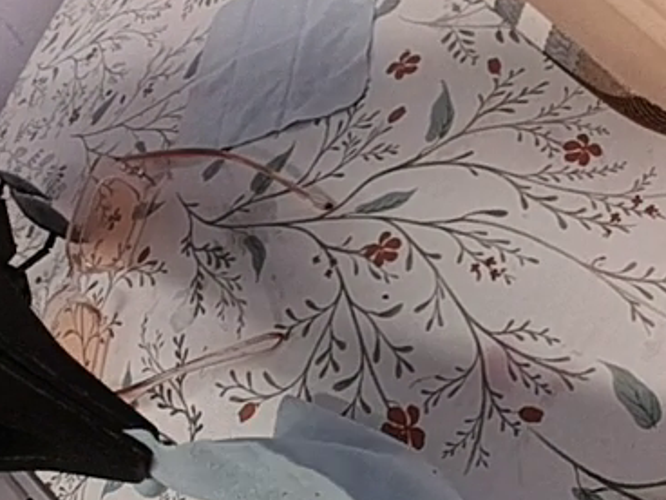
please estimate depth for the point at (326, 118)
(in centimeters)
30.3

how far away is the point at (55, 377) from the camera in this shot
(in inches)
5.6

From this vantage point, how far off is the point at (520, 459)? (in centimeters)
18.7

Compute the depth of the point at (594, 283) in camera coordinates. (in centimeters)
19.5

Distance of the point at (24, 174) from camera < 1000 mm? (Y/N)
Y

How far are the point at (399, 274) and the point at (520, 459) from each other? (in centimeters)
8.8

